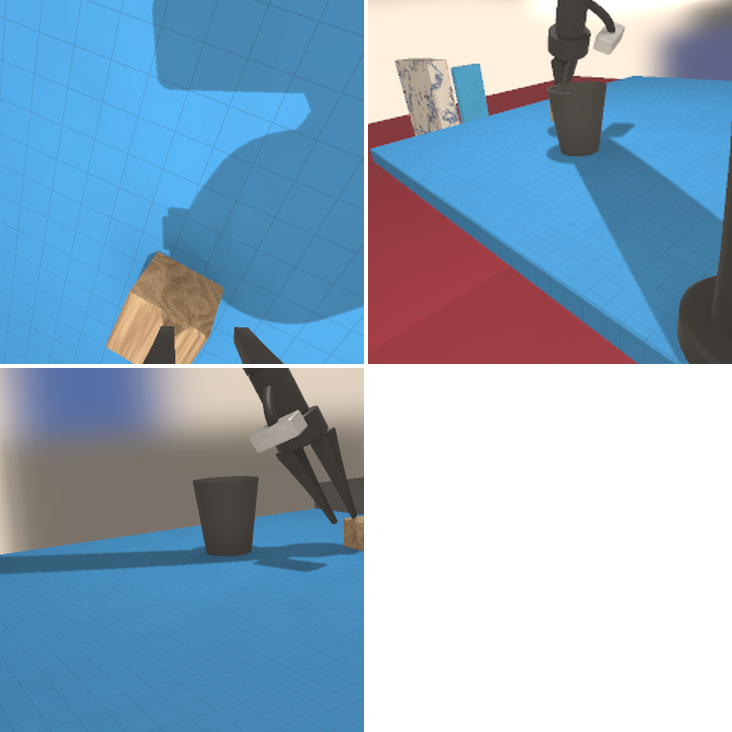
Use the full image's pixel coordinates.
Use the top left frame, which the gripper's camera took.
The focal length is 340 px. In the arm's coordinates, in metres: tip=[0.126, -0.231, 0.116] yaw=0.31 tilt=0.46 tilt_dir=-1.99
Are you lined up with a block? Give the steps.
Block: at (166, 305)
Where the gripper would land: (219, 285)
Gap right in the image ≈ -0.018 m
Gap up in the image ≈ 0.008 m, ignoring height (the point only appears below the landing spot because of the viewpoint)
Image right, in the arm's axes = (cos(yaw), sin(yaw)) = (cos(0.31), sin(0.31)) = (0.952, 0.305)
Image up, in the arm's axes = (-sin(yaw), cos(yaw)) = (-0.305, 0.952)
Move = gap right · image right + gap up · image up = -0.018 · (0.952, 0.305) + 0.008 · (-0.305, 0.952) = (-0.020, 0.002) m
Target = tip + move = (0.126, -0.231) + (-0.020, 0.002) = (0.106, -0.229) m
Length of the move = √((-0.020)² + 0.002²) = 0.02010 m
Lined up (within 0.02 m)? 0.02010 ≥ 0.02, so no
